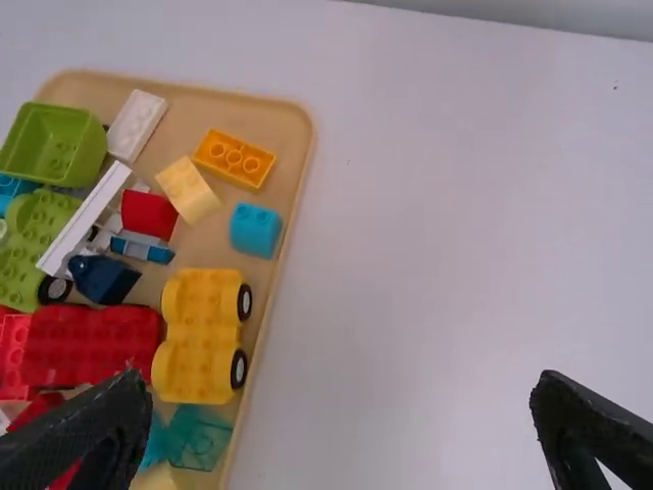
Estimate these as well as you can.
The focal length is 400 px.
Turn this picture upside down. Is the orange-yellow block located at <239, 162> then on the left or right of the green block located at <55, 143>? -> left
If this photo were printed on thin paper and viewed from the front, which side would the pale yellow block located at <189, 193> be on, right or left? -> left
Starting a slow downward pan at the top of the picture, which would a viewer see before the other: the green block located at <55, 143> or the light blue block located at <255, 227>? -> the green block
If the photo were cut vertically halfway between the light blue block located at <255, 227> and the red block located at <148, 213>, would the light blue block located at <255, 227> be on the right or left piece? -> right
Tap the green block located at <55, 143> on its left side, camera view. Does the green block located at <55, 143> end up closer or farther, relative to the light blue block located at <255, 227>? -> closer
